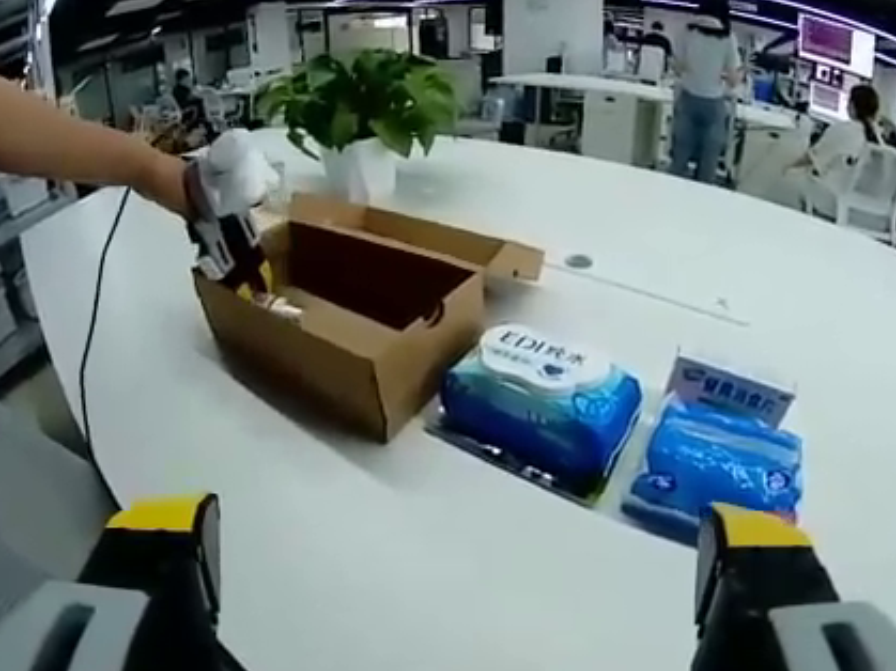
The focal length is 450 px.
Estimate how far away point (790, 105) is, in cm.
384.4
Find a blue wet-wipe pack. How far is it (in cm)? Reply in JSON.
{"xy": [550, 402], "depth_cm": 31.3}
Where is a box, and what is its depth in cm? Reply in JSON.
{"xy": [388, 287], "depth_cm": 49.0}
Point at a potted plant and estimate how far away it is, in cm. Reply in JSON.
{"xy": [383, 103], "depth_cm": 74.0}
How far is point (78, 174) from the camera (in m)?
0.29
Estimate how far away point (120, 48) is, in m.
4.22
